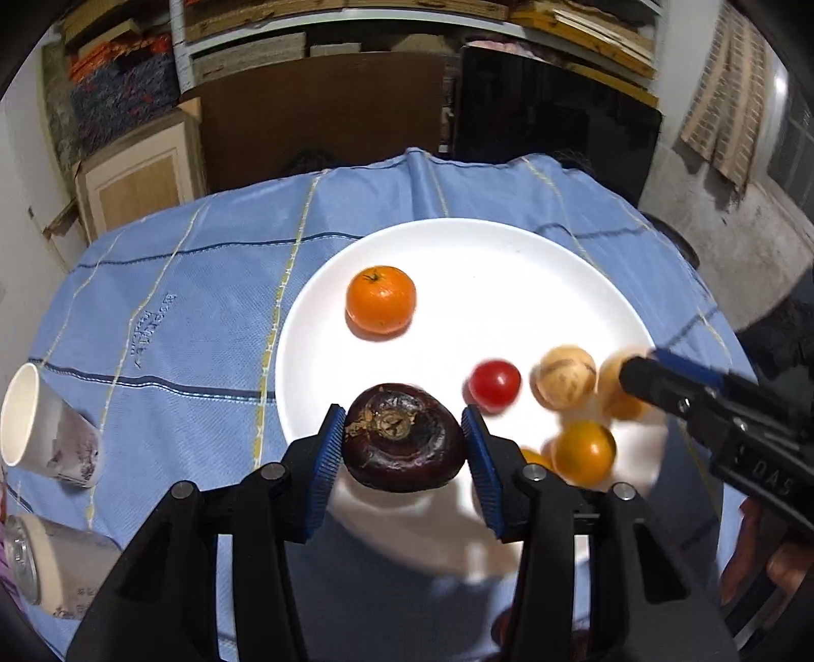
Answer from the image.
With the gripper fingers opening to 2.1 centimetres, is the orange near (380, 302) narrow enough to fit between them? no
What should the robot do to move the small red tomato near (496, 380) to where the plate near (498, 291) is? Give the distances along the camera's left/right, up/down and forward/back. Give it in cm. right 2.6, up 6.0, forward 7.5
